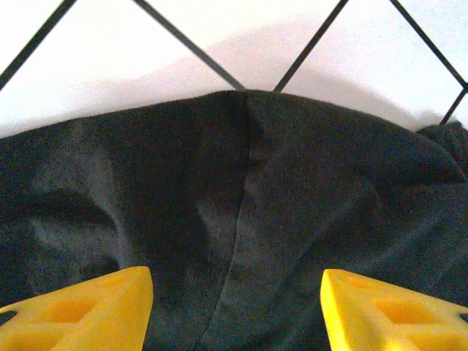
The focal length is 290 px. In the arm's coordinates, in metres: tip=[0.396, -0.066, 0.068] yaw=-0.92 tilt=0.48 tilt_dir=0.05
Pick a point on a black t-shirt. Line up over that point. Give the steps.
Black t-shirt: at (242, 191)
Spot straight below the gripper: (204, 236)
Error right in the image: about 0.020 m
Error up in the image: about 0.023 m
Image right, in the arm's axes = (cos(yaw), sin(yaw)) = (cos(-0.92), sin(-0.92)) = (0.606, -0.796)
Image up, in the arm's axes = (-sin(yaw), cos(yaw)) = (0.796, 0.606)
Move = error right * image right + error up * image up = 0.020 * (0.606, -0.796) + 0.023 * (0.796, 0.606) = (0.030, -0.002) m
New position = tip + move = (0.396, -0.066) + (0.030, -0.002) = (0.426, -0.068) m
Distance to move = sqrt(0.030^2 + (-0.002)^2) = 0.030 m
Already lined up (within 0.02 m)? 0.030 >= 0.02, so no
